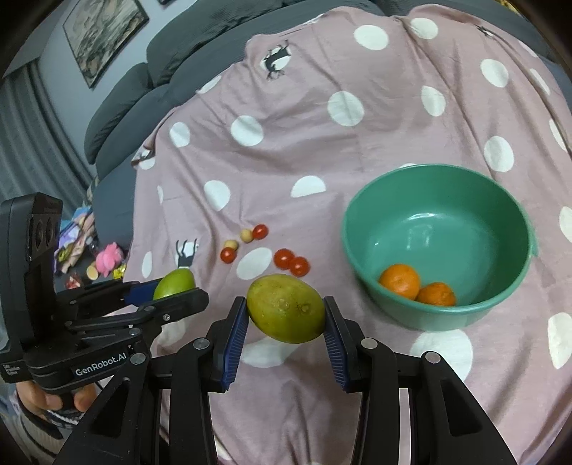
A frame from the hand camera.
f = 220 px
Work out which of the pink cloth at pixel (322, 150) and the yellow-green mango at pixel (286, 308) is closer to the camera.
Answer: Closer: the yellow-green mango
I need to know which is nearer the camera, the pink toy at pixel (109, 261) or the spot at pixel (243, 311).
Answer: The spot at pixel (243, 311) is nearer.
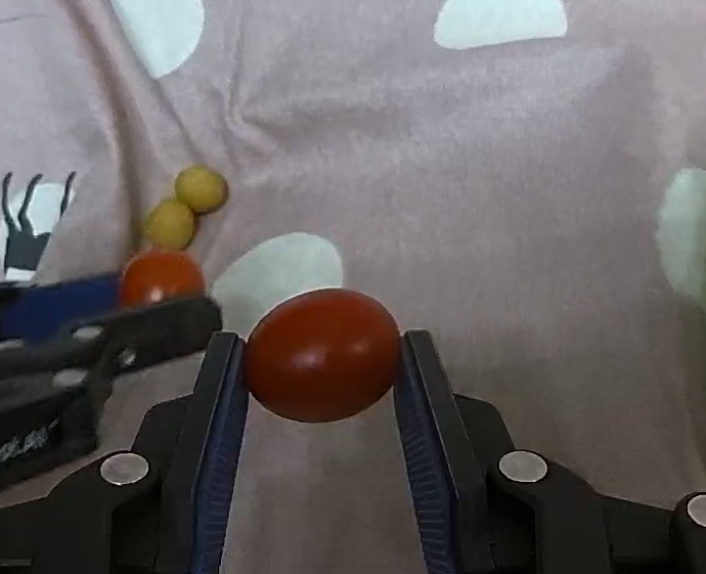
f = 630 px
Work out which of the spot at pixel (122, 88) and the spot at pixel (456, 106) is closer to the camera.
Answer: Closer: the spot at pixel (456, 106)
I need to know which is nearer the camera, the spot at pixel (537, 227) or the spot at pixel (124, 474).
Answer: The spot at pixel (124, 474) is nearer.
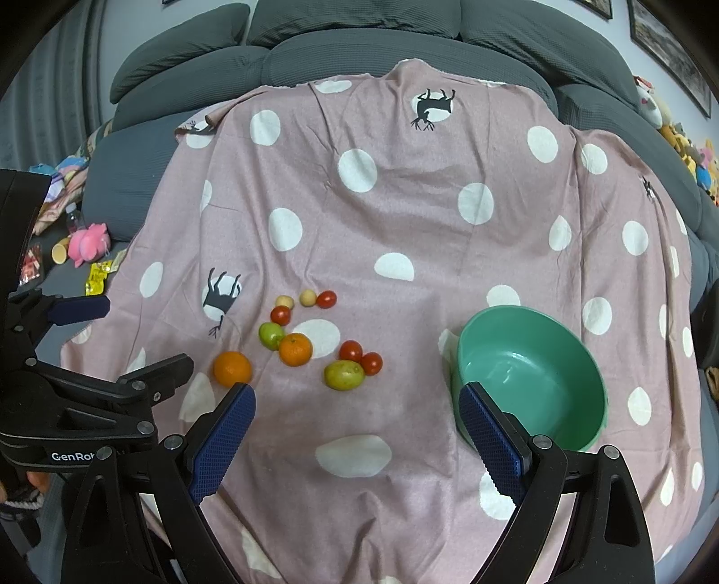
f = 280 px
Work out which of the spot at pixel (423, 342) and the spot at pixel (321, 483) is closer to the camera.
Answer: Closer: the spot at pixel (321, 483)
I need to know which is nearer the camera, the spot at pixel (565, 281) or the spot at pixel (579, 369).
Answer: The spot at pixel (579, 369) is nearer.
